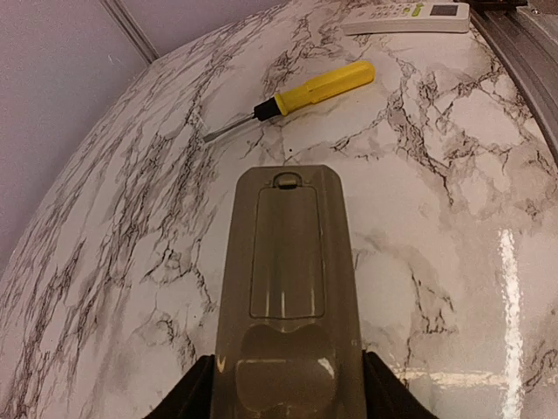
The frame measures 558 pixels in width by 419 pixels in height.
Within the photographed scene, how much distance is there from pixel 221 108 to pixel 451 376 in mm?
287

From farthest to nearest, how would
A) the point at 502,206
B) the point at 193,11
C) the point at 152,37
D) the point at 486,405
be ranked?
the point at 152,37
the point at 193,11
the point at 502,206
the point at 486,405

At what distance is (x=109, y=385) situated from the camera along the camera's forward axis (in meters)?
0.143

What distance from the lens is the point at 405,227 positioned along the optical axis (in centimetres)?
13.0

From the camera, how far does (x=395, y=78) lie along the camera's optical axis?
0.655ft

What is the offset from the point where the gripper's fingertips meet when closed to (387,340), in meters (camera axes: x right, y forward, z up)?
(0.040, 0.012, 0.004)

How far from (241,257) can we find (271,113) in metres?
0.150

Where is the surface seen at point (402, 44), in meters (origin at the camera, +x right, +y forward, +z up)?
(0.109, 0.227, 0.158)

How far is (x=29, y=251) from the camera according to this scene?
33.6 cm

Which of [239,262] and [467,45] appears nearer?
[239,262]

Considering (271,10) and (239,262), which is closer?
(239,262)

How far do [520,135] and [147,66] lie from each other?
0.820m

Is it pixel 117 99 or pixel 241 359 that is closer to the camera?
pixel 241 359

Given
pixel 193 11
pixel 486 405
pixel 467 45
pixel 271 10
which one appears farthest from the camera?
pixel 193 11

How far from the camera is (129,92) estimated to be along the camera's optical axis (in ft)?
1.863

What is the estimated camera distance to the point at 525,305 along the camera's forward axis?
0.283ft

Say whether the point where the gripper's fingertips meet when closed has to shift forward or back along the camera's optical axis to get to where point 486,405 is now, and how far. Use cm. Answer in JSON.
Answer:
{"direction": "back", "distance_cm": 1.9}

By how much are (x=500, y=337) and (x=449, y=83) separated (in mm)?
169

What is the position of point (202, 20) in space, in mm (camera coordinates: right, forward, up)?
(-202, 603, 483)

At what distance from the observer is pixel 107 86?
0.598 m

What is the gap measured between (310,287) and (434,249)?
63 millimetres

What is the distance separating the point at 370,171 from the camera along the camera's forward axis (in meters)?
0.158

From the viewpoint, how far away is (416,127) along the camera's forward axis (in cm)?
16.3

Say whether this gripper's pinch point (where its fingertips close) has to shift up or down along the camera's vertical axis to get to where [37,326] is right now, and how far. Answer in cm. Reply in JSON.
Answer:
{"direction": "down", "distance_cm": 6.1}

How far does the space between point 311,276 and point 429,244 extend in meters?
0.061

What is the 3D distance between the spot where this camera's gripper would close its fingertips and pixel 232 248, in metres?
0.049

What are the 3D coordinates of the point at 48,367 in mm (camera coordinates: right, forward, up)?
(-204, 175, -131)
